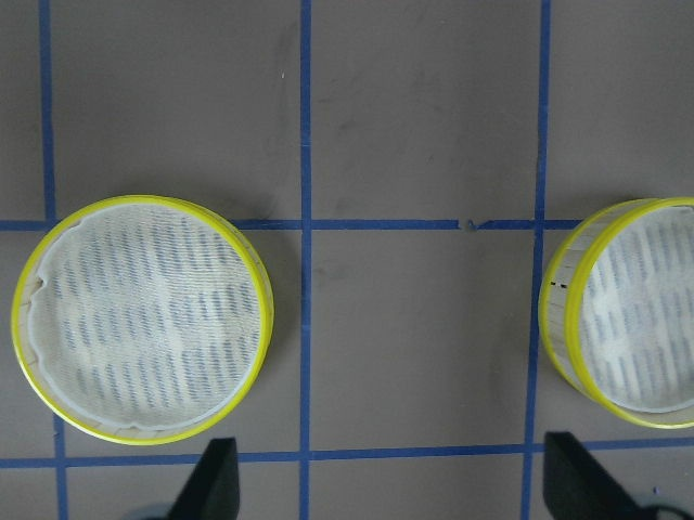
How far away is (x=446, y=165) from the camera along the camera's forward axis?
1.652 feet

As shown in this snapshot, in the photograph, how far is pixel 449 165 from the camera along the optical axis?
0.504 metres

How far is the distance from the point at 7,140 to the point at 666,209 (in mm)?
636

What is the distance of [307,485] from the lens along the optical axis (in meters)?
0.524

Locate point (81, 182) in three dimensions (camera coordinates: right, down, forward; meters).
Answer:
(-0.260, -0.071, 0.479)

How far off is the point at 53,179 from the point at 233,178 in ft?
0.557

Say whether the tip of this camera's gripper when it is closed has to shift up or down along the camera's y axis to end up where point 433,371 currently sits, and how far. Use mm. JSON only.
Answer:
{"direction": "down", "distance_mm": 59}

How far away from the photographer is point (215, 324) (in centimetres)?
47.5

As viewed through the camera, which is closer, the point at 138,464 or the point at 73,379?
the point at 73,379

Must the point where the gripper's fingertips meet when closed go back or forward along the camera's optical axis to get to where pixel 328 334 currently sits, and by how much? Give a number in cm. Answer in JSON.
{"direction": "forward", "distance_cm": 35.1}

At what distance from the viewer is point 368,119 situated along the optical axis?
0.494 m

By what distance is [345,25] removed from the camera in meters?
0.484

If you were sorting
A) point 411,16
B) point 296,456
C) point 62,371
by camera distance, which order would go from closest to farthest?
point 62,371 → point 411,16 → point 296,456

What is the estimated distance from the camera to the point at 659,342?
51.2 cm

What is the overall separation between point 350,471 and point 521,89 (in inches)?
16.94

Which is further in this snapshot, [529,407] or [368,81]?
[529,407]

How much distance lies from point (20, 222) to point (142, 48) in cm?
20.4

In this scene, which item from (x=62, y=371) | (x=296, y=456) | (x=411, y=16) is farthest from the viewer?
(x=296, y=456)

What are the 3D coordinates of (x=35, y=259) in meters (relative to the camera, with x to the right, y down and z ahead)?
(-0.268, 0.002, 0.421)

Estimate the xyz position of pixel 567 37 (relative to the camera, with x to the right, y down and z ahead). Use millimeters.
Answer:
(215, -220, 501)

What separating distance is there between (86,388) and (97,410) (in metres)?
0.023

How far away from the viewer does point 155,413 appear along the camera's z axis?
1.560 ft

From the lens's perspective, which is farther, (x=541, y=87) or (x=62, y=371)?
(x=541, y=87)

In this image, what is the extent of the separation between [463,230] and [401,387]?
0.175m

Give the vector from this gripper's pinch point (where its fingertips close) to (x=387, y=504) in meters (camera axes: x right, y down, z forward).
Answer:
(0.025, 0.204, 0.373)

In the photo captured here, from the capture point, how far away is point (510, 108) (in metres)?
0.503

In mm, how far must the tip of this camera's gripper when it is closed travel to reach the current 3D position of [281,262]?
355
